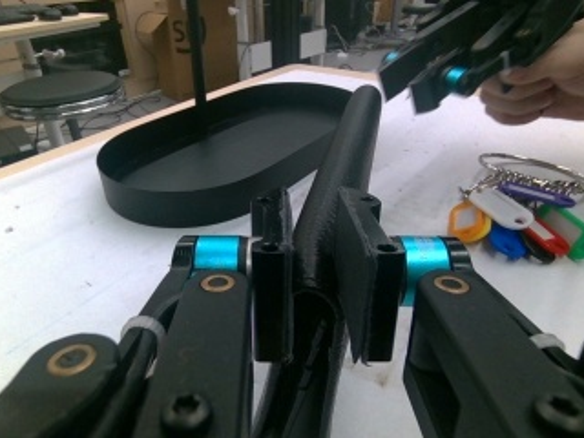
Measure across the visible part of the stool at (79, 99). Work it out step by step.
Physical size ≈ 26.1 cm
Opposite edges: (20, 120), (120, 86)
Size in the image = √((120 - 20)² + (120 - 86)²) = 106 px
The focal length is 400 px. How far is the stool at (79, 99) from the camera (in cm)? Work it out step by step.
Distance from the camera = focal length · physical size / size in the image = 400 · 26.1 / 106 = 98.5 cm
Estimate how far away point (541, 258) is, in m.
0.243
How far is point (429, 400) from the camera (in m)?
0.074
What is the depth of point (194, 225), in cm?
28.4
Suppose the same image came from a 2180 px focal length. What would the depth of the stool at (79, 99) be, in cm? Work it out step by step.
Distance from the camera = focal length · physical size / size in the image = 2180 · 26.1 / 106 = 536.8 cm
